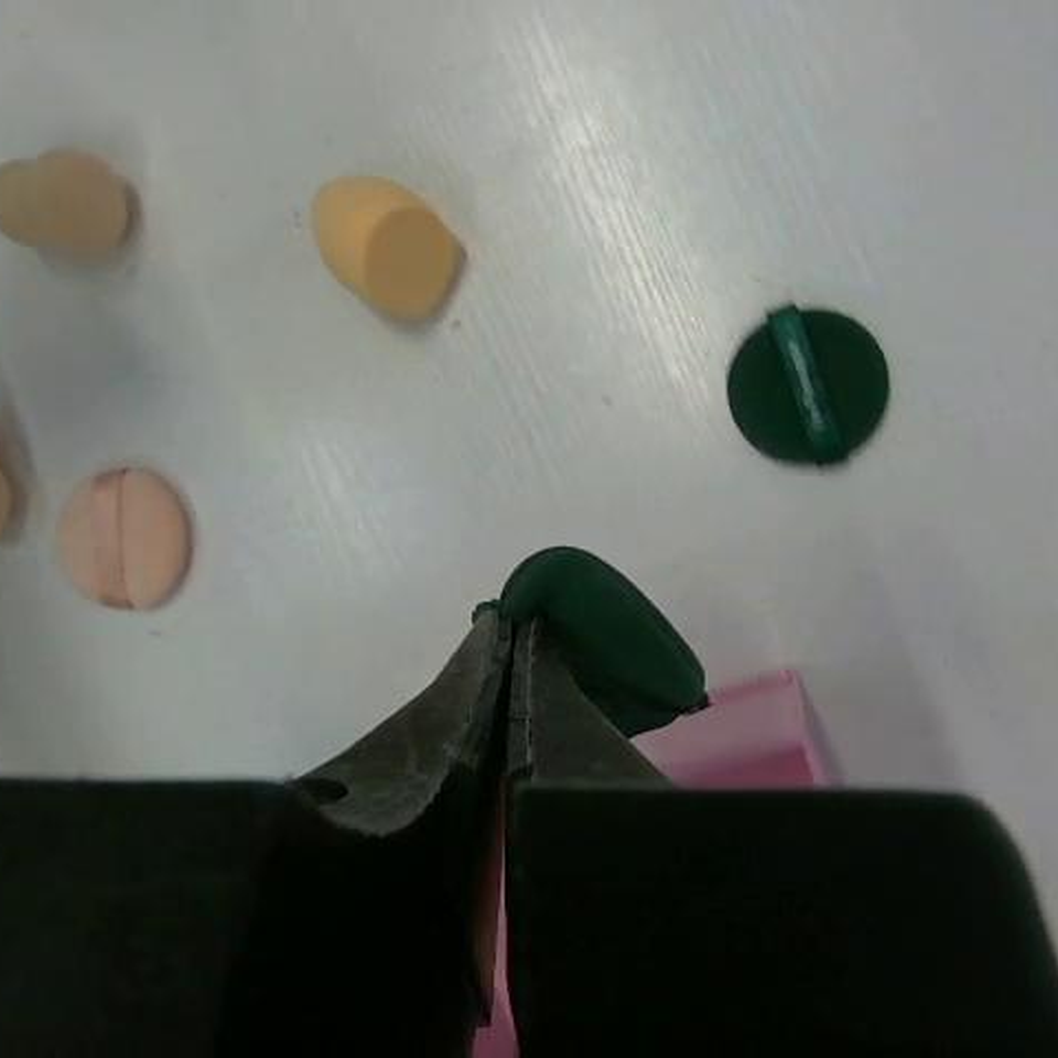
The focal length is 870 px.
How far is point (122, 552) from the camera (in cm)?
34.5
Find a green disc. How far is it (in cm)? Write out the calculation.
Location: (807, 380)
Opposite edges: (728, 380), (886, 392)
Size in pixels = sqrt((886 - 728)^2 + (392 - 380)^2) = 158 px
Actual size: about 5.2 cm
Distance = focal length * actual size / size in pixels = 870 * 5.2 / 158 = 28.6 cm
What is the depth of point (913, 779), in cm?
29.4
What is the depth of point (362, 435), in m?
0.331
